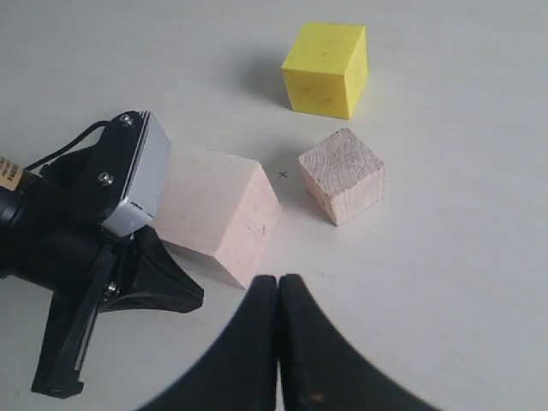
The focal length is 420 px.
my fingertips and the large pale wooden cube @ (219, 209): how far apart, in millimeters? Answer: About 179 mm.
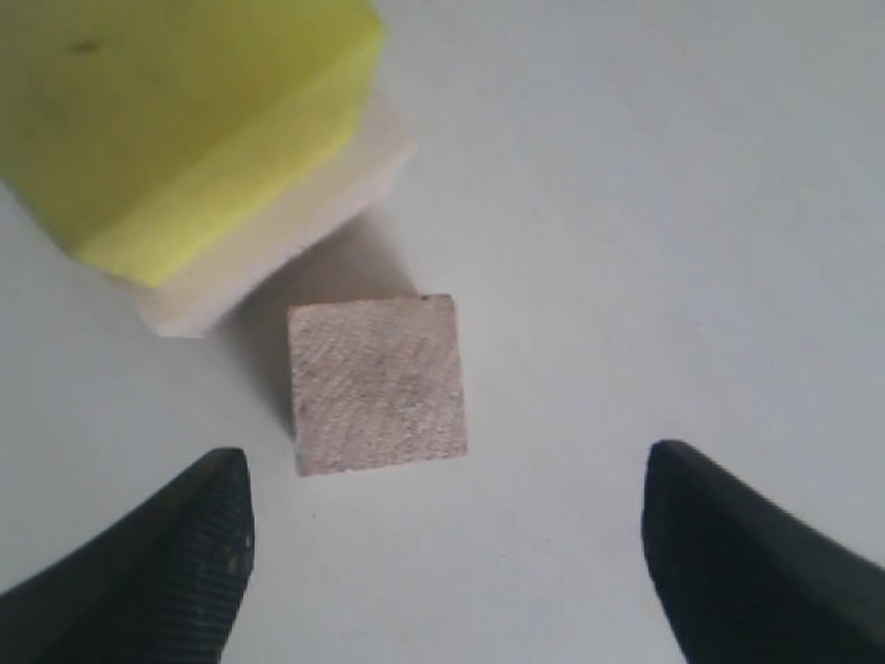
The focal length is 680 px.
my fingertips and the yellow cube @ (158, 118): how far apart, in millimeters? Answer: About 78 mm.
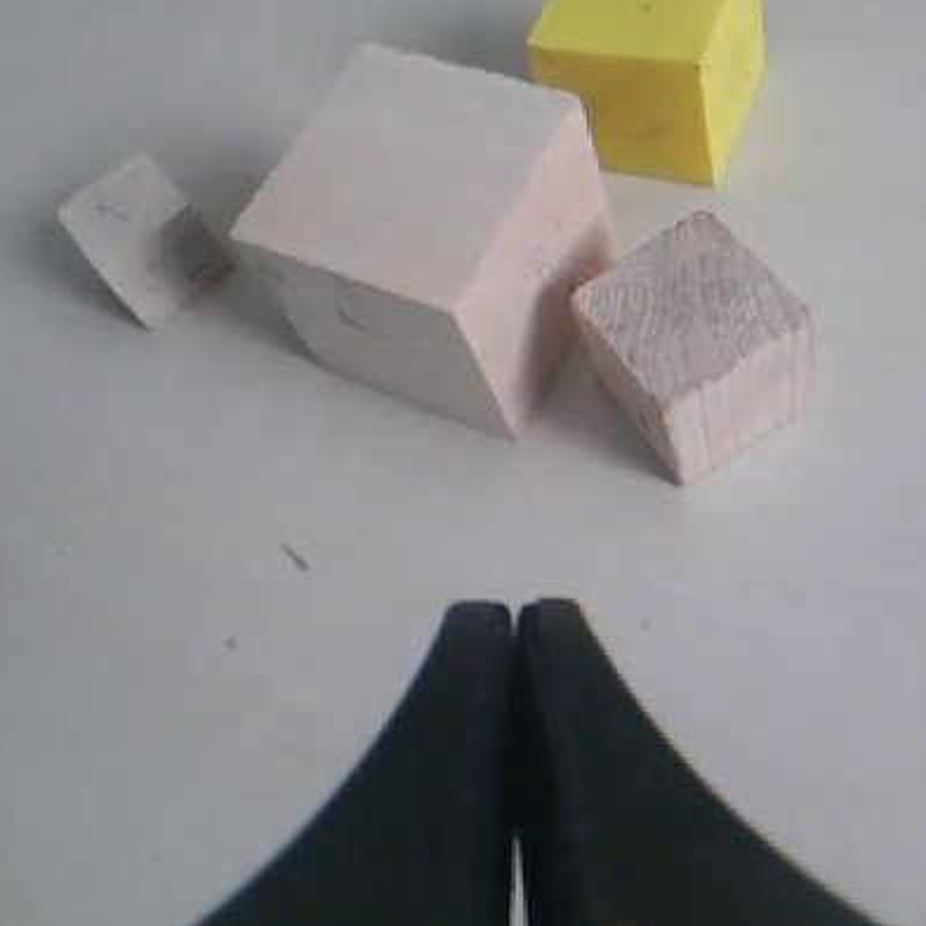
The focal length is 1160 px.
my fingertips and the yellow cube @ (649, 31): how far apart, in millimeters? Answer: About 290 mm.
